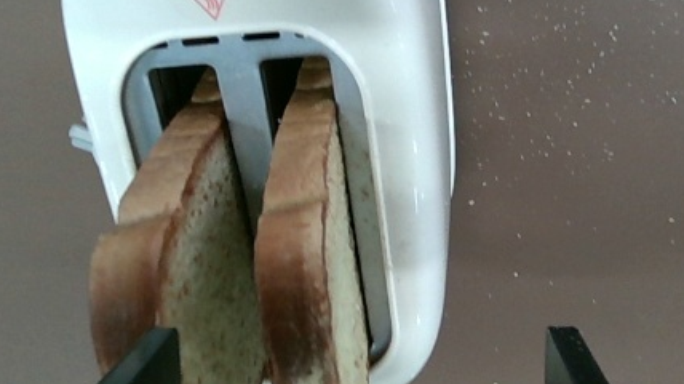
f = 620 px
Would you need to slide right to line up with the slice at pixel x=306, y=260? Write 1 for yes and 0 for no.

0

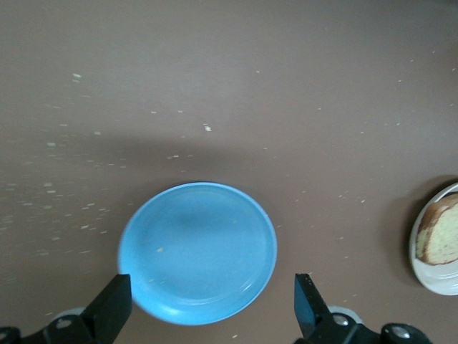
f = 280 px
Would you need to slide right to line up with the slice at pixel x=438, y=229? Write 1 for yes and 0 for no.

1

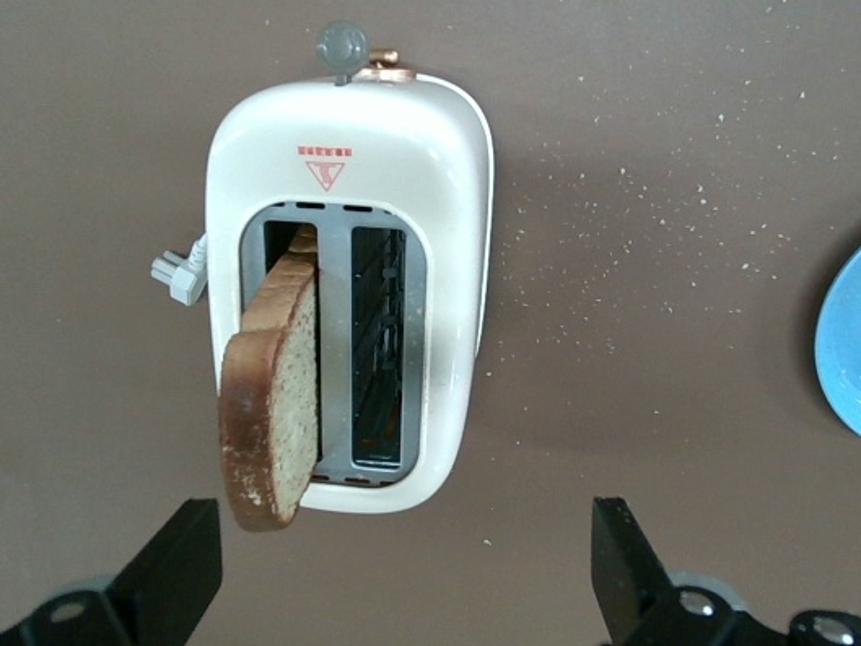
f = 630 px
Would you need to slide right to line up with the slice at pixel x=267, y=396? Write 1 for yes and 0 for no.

0

